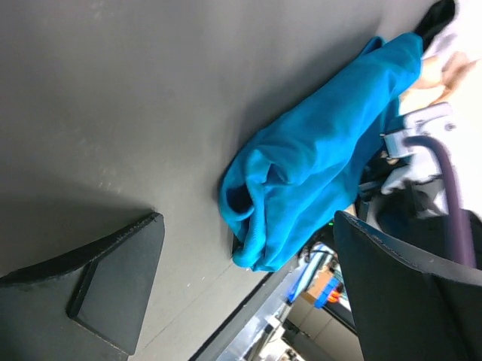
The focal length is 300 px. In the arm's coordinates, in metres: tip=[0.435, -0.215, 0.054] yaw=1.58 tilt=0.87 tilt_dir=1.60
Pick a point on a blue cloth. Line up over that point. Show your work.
Blue cloth: pixel (295, 174)
Where the gripper would land: (197, 183)
Error right in the picture ~ 0.041 m
Error up in the picture ~ 0.000 m
Picture right, in the arm's axes = (cos(yaw), sin(yaw)) = (cos(1.58), sin(1.58)) = (-0.009, 1.000)
Picture up, in the arm's axes = (-sin(yaw), cos(yaw)) = (-1.000, -0.009)
Move = error right * picture right + error up * picture up = 0.041 * (-0.009, 1.000) + 0.000 * (-1.000, -0.009) = (0.000, 0.041) m
New position = tip + move = (0.435, -0.215) + (0.000, 0.041) = (0.435, -0.174) m
Length of the move = sqrt(0.000**2 + 0.041**2) = 0.041 m
Lined up to begin with (within 0.02 m)? 0.041 >= 0.02, so no
